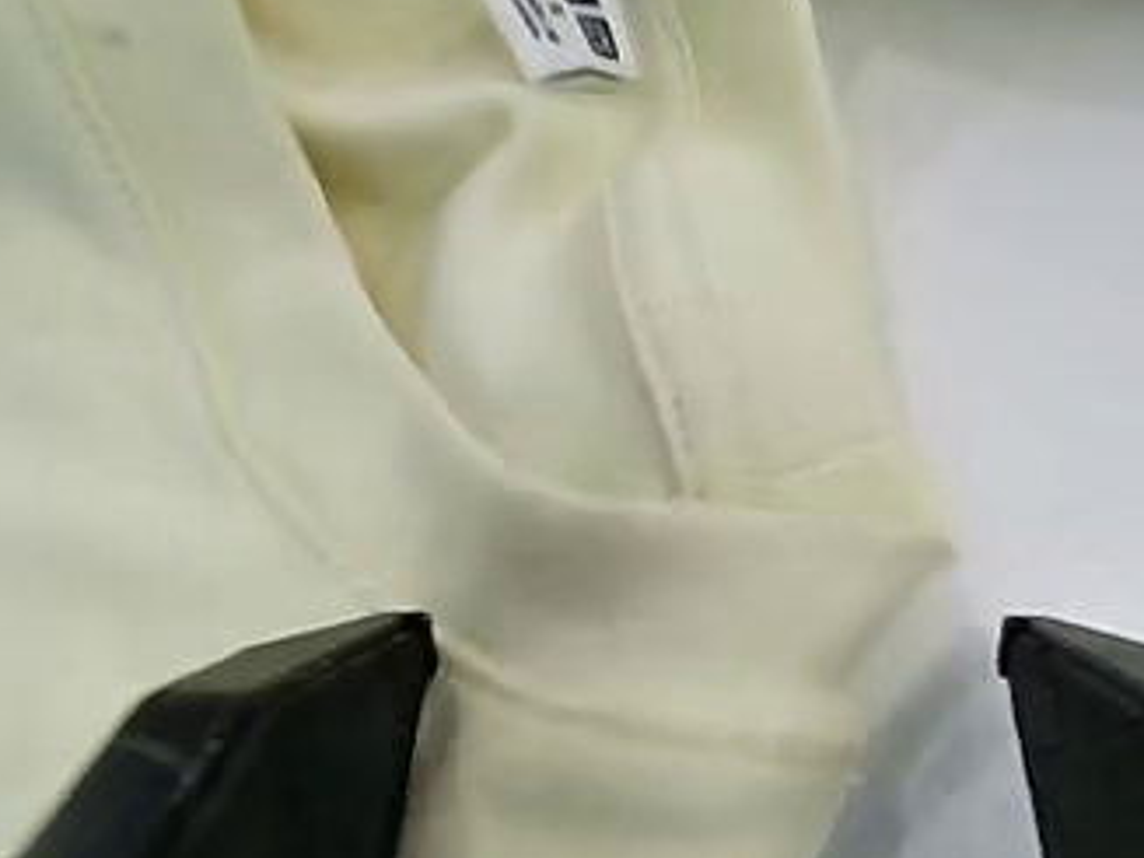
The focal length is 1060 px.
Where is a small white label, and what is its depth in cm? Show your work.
Position in the image: (547, 12)
Edge pixels: (494, 20), (623, 14)
Size in the image = sqrt((623 - 494)^2 + (20 - 14)^2) = 129 px
True size: about 1.6 cm
Depth = focal length * true size / size in the image = 1060 * 1.6 / 129 = 13.1 cm
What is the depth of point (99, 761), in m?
0.066
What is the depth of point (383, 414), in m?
0.110
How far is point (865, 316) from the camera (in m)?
0.113
